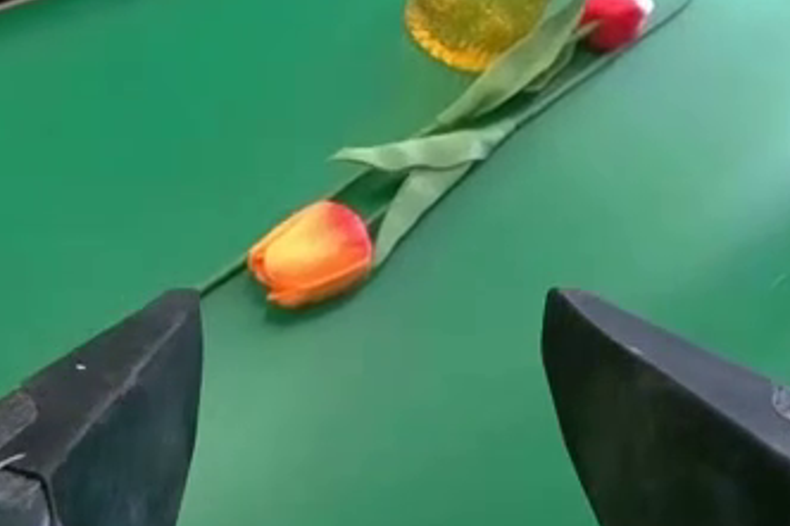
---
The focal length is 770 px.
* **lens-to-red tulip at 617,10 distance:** 0.393 m
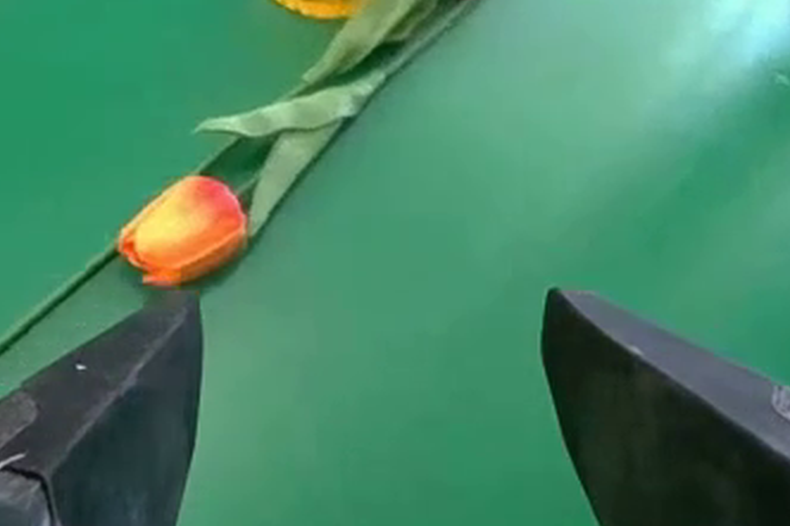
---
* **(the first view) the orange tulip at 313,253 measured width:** 0.047 m
